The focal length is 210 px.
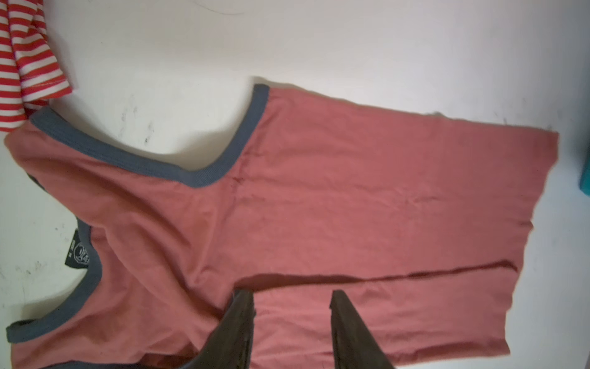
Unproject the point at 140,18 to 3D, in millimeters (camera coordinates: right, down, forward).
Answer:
(-151, -151, 200)

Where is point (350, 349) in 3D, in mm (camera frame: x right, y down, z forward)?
(18, 49, 66)

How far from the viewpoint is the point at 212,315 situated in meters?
0.262

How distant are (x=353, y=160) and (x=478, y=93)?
19.6 cm

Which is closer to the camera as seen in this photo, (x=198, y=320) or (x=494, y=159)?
(x=198, y=320)

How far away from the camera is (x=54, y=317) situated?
0.221 metres

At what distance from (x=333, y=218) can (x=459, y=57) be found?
25.4cm

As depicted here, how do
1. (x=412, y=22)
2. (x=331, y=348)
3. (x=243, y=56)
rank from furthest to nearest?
(x=331, y=348)
(x=412, y=22)
(x=243, y=56)

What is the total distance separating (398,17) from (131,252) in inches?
15.45

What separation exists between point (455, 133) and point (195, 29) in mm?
340

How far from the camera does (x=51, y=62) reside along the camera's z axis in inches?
7.09

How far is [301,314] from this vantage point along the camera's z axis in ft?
0.932

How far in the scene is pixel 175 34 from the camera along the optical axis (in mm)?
208

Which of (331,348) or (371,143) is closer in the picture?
(371,143)

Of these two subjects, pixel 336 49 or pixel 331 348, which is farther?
pixel 331 348

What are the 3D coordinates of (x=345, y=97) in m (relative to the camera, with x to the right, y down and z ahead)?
(0.060, -0.097, 0.250)

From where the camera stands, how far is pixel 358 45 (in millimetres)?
244

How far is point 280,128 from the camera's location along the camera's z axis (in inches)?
9.51

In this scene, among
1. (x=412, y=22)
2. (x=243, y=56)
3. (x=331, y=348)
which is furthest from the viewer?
(x=331, y=348)

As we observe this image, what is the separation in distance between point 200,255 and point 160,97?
0.169 m

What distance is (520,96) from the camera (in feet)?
0.973

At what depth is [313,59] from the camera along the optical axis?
0.236 meters

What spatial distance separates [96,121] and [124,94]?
0.122 ft
